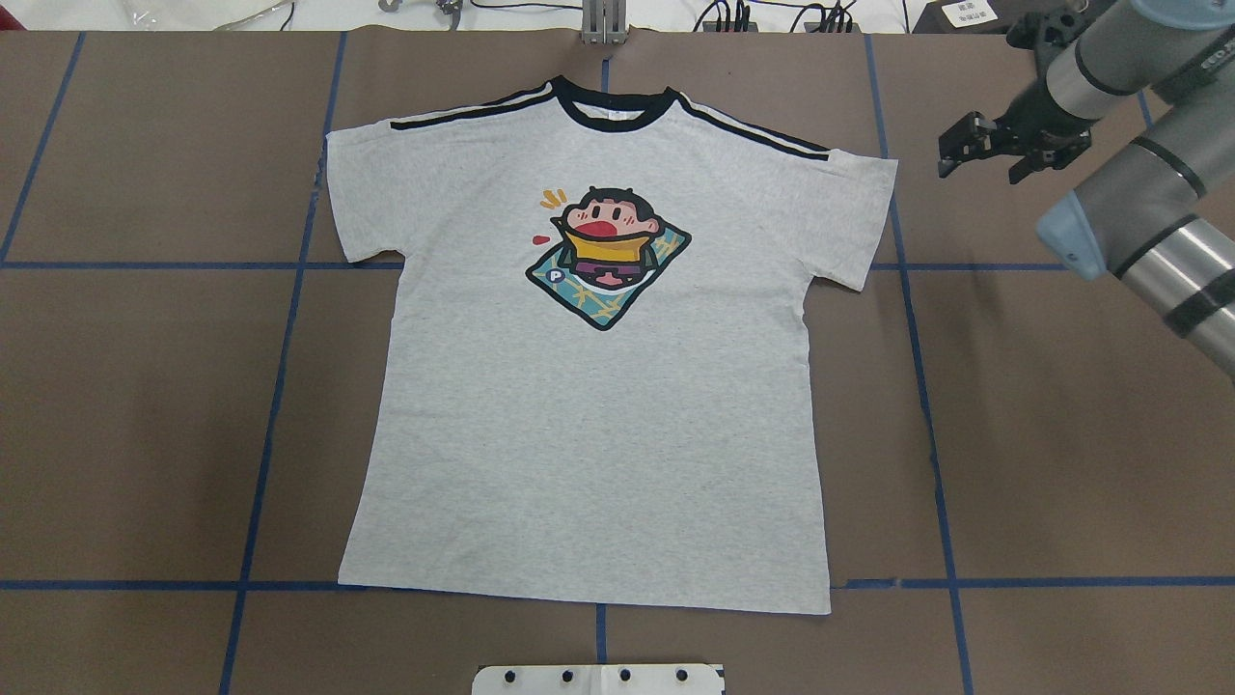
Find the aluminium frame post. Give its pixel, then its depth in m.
(604, 21), 0.992 m
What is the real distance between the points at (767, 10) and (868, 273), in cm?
59.1
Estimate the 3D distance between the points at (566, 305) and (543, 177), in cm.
19.9
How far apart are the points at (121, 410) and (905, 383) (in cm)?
96.9
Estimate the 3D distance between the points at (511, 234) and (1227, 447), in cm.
93.3
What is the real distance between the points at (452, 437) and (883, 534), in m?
0.522
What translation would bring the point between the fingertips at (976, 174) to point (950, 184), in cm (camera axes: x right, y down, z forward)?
2.6, -1.6, 11.9
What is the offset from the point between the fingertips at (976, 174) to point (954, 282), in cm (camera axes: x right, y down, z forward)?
0.6, 12.6, 6.7
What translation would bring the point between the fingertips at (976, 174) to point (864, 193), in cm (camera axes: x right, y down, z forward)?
-9.7, -0.2, 11.5
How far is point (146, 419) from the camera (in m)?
0.819
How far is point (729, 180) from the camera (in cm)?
94.2
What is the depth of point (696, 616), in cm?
74.5
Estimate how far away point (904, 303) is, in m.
0.885
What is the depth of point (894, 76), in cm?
102.1
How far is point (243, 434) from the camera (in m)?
0.815
